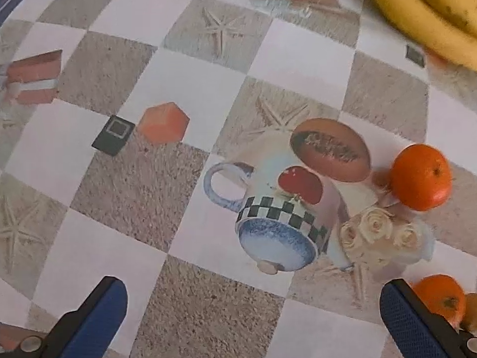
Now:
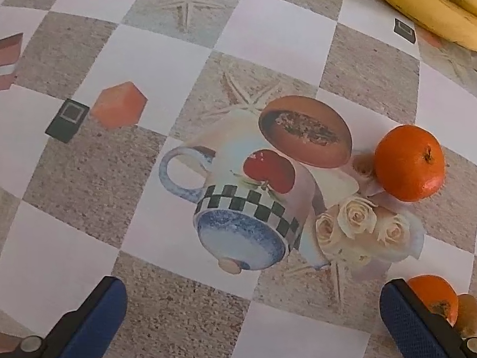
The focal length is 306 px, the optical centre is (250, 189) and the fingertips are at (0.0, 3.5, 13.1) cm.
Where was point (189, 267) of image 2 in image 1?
[231, 269]
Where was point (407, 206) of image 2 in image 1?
[419, 215]
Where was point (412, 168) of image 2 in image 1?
[423, 181]
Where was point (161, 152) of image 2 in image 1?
[205, 167]
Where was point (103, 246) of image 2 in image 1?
[152, 250]
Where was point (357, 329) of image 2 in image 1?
[377, 324]
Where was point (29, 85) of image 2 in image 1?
[72, 101]
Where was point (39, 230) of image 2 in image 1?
[87, 236]
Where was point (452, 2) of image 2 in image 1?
[458, 27]
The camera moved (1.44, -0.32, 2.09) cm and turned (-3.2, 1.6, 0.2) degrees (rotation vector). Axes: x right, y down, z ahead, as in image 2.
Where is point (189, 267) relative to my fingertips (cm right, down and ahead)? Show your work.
Same point in image 1: (231, 269)
Lens distortion: small
With the camera's turn undone = (231, 269) rotated by (3.2, -1.6, -0.2) degrees = (223, 251)
Parallax in x = 223 − 189 = 34 px
Pixels from centre = 223 − 250 = -27 px
Depth = (focal length × move right − pixels from centre × move ahead) / parallax = (306 × 1.44 − (-27) × 2.09) / 34 = (440.64 − (-56.43)) / 34 = 497.07 / 34 = 14.6 cm
Right of the camera = (x − centre x) × depth / focal length = (189 − 250) × 14.6 / 306 = -2.9 cm
Down from the camera = (y − centre y) × depth / focal length = (267 − 189) × 14.6 / 306 = 3.7 cm
Offset = (right, down, depth) − fingertips = (-2.9, 3.7, 14.6) − (0.0, 3.5, 13.1) = (-2.9, 0.2, 1.5) cm
Is that point where the fingertips would close? maybe
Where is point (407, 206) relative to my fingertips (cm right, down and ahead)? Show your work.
Same point in image 1: (419, 215)
Lens distortion: too large to triangulate
Estimated depth ≈ 15.9 cm
Right of the camera ≈ 9.0 cm
Down from the camera ≈ 1.0 cm
Offset = (right, down, depth) − fingertips = (9.0, 1.0, 15.9) − (0.0, 3.5, 13.1) = (9.0, -2.5, 2.8) cm
Is that point where the fingertips would close? no
